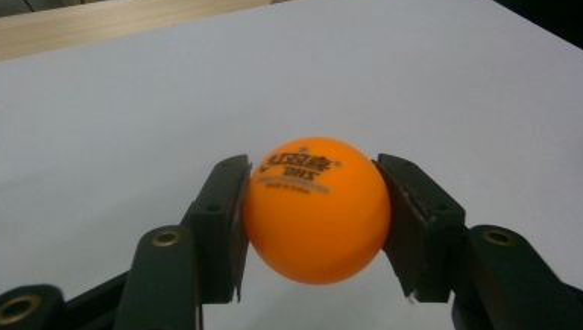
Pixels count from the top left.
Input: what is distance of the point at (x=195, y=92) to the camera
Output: I'd say 9.8 in.
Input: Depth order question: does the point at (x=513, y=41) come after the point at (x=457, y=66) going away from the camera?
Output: yes
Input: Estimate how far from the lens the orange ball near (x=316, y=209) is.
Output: That's 2.7 in.
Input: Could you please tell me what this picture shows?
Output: An orange ball with printed markings is held between two dark gripper fingers above a plain, pale surface.
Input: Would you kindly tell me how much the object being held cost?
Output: I'm sorry, but I can't tell its price from a photo.
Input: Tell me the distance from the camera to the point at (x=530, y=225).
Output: Depth: 8.8 in.
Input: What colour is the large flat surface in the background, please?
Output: Pale greyish white.
